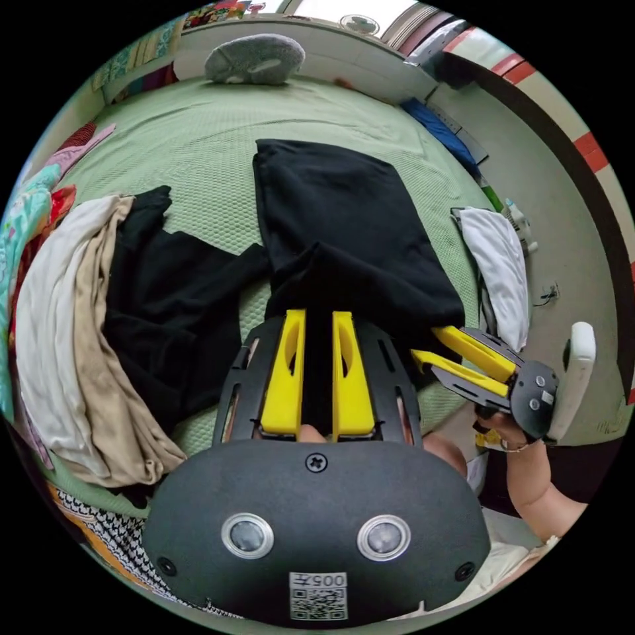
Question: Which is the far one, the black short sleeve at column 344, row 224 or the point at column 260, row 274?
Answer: The black short sleeve at column 344, row 224 is the more distant one.

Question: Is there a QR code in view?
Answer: Yes, there is a QR code on a white label.

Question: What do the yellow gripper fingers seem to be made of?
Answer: They seem to be made of plastic.

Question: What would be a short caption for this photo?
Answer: Folding clothes on a bed with grippers

